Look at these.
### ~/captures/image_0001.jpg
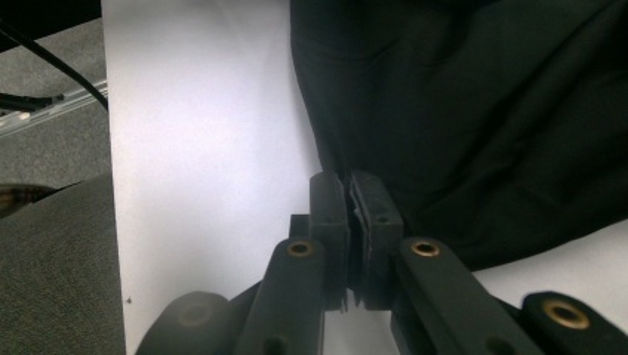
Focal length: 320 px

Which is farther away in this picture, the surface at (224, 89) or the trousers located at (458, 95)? the surface at (224, 89)
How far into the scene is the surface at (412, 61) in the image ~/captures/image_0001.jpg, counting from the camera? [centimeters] approx. 14.7 cm
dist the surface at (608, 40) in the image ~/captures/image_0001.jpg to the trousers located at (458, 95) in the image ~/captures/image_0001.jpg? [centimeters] approx. 7.3 cm
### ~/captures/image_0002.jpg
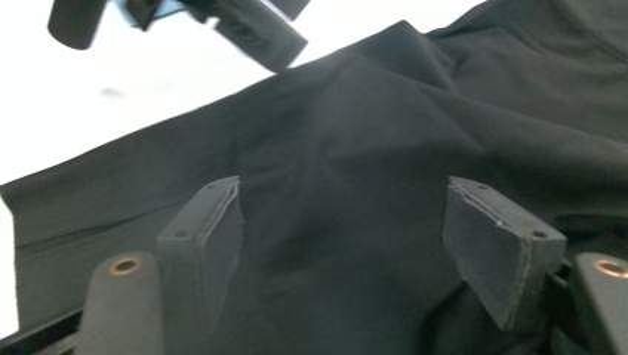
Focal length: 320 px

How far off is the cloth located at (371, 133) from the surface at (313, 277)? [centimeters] approx. 8.8 cm
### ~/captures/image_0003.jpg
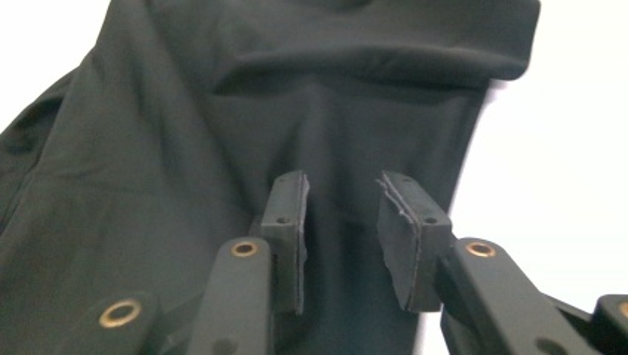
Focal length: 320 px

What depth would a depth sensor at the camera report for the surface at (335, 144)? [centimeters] approx. 16.2 cm
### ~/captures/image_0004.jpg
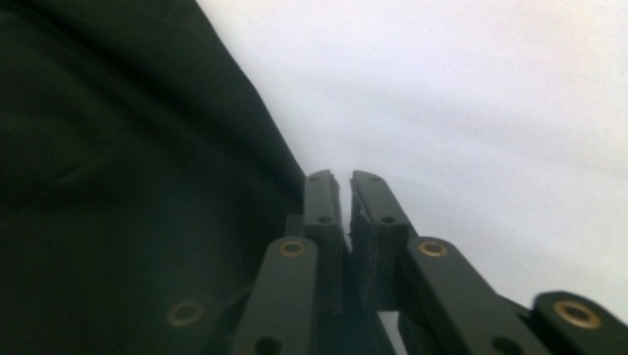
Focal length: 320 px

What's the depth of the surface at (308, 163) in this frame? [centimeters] approx. 14.3 cm
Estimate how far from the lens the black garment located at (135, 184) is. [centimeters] approx. 14.7 cm
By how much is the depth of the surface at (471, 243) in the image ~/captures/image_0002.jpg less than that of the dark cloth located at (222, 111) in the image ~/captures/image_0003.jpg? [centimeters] 8.7 cm
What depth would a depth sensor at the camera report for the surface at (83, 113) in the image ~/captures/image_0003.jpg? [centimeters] approx. 17.4 cm
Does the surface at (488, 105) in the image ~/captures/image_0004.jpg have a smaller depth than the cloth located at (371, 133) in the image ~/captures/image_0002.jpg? yes
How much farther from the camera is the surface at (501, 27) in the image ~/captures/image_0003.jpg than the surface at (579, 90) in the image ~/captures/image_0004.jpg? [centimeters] 2.9 cm
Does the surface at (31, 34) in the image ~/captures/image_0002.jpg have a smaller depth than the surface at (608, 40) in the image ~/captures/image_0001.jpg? no
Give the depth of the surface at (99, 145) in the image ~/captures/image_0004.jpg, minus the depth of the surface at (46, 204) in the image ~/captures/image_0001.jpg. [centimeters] -10.0 cm
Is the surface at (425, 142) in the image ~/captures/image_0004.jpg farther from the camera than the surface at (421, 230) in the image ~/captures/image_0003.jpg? yes
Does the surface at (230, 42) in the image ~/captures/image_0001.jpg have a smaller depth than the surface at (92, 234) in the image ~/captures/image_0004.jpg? no
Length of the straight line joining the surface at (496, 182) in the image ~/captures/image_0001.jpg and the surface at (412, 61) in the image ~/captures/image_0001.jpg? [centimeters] approx. 7.0 cm
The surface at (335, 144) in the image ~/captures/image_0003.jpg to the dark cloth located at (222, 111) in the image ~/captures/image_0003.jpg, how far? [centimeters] approx. 6.4 cm
